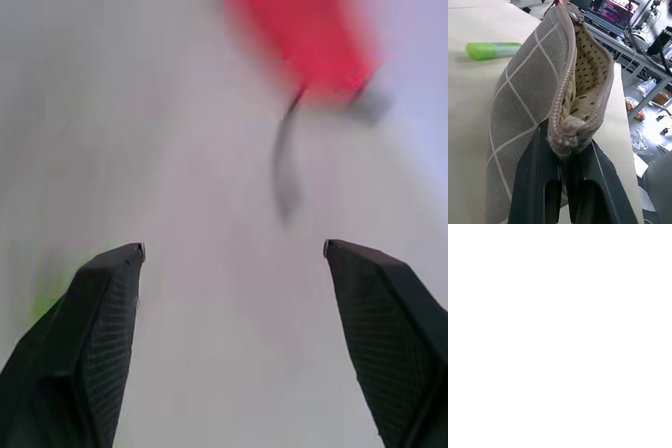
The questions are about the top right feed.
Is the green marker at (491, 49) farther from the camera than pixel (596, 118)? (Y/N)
Y

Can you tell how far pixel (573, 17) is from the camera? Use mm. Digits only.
133

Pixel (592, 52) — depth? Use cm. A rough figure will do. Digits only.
13

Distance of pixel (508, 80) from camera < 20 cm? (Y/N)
Y

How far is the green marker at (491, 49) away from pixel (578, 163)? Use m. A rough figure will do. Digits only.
0.25

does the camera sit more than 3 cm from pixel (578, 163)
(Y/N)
Y

